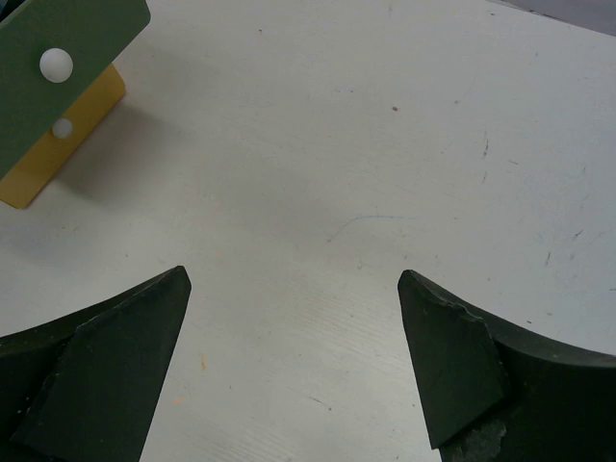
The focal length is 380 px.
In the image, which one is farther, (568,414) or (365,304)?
(365,304)

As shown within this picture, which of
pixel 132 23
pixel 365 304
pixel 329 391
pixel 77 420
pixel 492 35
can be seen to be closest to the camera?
pixel 77 420

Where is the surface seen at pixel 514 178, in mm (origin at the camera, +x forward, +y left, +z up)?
(402, -221, 62)

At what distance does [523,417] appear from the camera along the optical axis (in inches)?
2.57

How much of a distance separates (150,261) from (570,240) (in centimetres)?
42.4

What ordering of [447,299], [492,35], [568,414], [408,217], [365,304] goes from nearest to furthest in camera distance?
1. [568,414]
2. [447,299]
3. [365,304]
4. [408,217]
5. [492,35]

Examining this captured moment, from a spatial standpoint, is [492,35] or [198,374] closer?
[198,374]

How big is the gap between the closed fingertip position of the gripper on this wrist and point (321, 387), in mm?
219

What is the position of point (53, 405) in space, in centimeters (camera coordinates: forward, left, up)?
(7.2, 4.9, -3.3)

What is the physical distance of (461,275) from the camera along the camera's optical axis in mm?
366

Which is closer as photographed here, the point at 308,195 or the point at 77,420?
the point at 77,420

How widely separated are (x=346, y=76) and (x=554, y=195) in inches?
10.58

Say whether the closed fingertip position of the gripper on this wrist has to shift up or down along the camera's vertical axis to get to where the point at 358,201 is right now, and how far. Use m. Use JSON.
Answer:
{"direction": "up", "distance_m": 0.053}

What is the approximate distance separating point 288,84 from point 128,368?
0.416m

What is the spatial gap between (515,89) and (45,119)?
1.561ft

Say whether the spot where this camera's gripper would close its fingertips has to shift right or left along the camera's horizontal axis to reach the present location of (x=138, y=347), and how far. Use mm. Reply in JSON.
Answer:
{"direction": "left", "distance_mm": 43}

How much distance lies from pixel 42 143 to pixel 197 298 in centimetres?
22.6

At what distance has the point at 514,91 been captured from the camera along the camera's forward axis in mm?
442

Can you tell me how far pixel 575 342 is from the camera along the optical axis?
0.342 metres

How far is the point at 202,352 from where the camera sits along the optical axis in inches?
13.64

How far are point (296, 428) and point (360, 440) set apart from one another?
5.5cm

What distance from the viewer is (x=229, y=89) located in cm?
45.3

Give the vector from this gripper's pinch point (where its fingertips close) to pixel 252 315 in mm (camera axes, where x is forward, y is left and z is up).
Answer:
(208, 46, -58)

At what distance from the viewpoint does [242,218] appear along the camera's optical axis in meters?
0.393

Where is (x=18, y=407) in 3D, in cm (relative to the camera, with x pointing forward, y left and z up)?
(6.4, 5.0, -2.9)

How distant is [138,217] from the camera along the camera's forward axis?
15.61 inches

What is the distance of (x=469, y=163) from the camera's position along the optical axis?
410 mm
